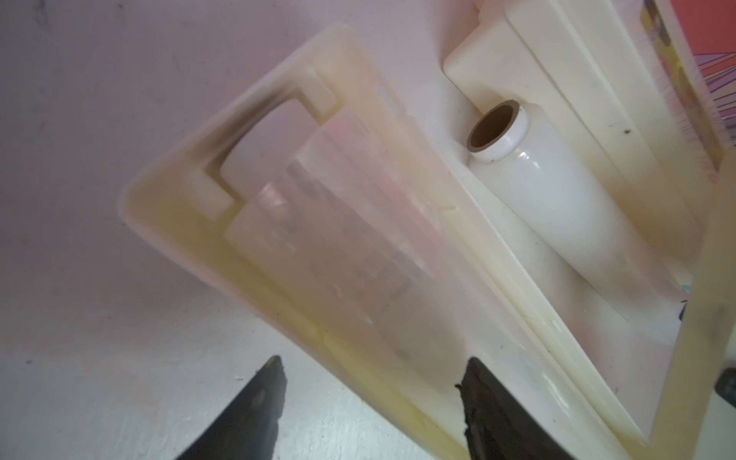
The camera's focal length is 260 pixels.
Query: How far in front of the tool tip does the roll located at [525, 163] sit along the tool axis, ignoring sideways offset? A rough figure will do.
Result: Around 4 inches forward.
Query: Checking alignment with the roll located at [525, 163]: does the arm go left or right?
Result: Right, as far as I can tell.
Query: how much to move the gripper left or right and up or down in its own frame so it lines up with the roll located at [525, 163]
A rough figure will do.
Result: Shift 4 inches right and 2 inches up.
